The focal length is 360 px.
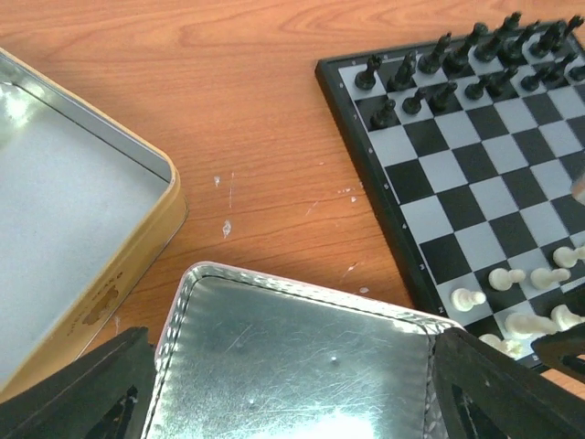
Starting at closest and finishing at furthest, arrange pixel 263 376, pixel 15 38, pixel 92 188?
pixel 263 376
pixel 92 188
pixel 15 38

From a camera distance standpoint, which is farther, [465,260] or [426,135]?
[426,135]

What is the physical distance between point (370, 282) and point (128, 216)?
0.591 feet

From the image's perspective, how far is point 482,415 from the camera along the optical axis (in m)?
0.079

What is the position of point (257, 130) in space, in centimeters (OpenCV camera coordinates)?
(-2.6, -7.3, 29.0)

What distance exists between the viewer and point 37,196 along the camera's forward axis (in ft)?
0.813

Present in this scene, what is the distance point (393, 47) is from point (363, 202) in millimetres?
151

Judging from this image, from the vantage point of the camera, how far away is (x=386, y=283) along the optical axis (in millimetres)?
264

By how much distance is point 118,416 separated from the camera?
83 millimetres

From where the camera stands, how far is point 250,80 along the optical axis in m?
0.305

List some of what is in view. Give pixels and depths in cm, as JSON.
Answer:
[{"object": "shiny silver tin", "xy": [301, 356], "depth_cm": 23.5}, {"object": "grey-lined tin", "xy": [65, 210], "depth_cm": 24.7}]

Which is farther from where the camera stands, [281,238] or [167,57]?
[167,57]

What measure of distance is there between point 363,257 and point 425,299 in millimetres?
52

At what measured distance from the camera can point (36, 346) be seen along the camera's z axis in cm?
16.6

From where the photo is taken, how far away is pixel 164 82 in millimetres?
292

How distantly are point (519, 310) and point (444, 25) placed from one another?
0.286m

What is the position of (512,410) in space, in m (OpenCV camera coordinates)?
(0.042, 0.036, 0.066)

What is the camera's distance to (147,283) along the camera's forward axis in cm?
24.0
